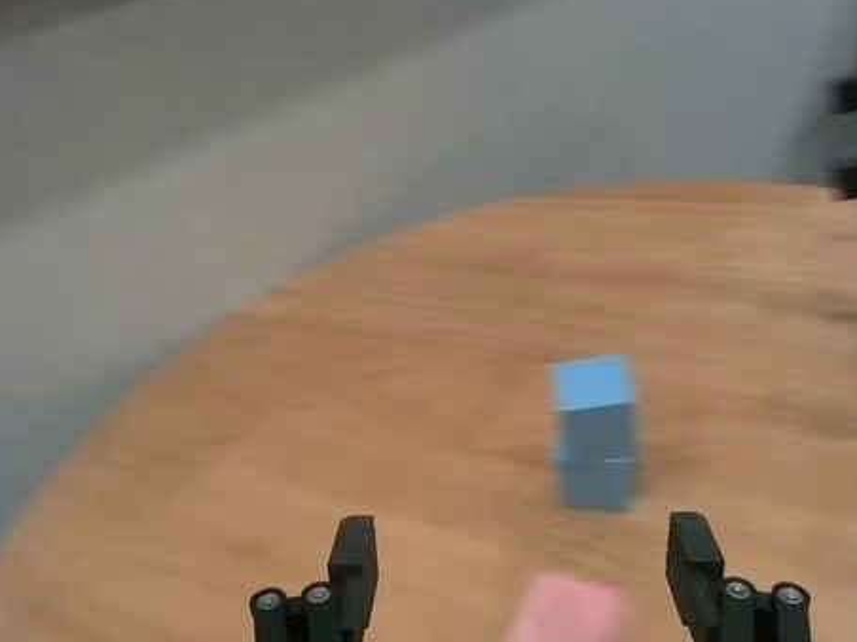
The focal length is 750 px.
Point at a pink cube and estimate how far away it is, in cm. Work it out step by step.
Position in the image: (569, 618)
Endpoints: (517, 616), (618, 626)
Span in pixels = sqrt((618 - 517)^2 + (626 - 616)^2) = 101 px
Real span: about 3.3 cm
Distance from the camera = focal length * real span / span in pixels = 750 * 3.3 / 101 = 24.5 cm
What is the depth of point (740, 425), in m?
0.342
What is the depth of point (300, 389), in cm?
43.8
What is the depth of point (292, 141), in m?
0.532
